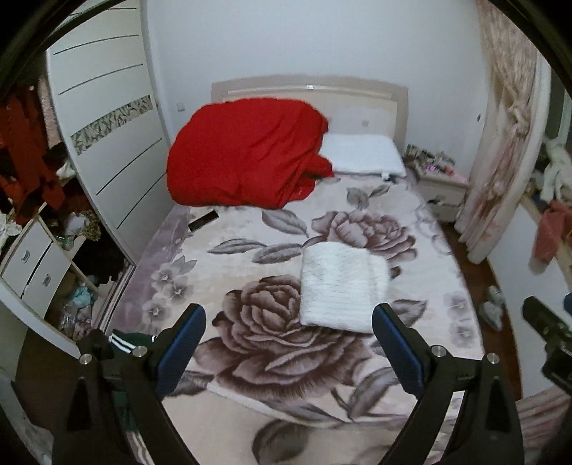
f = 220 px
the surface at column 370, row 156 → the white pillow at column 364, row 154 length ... 0.038 metres.
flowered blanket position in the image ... column 271, row 358
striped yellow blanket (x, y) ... Striped yellow blanket not found.
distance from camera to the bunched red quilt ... 0.974 metres.
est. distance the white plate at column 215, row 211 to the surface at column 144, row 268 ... White plate not found.
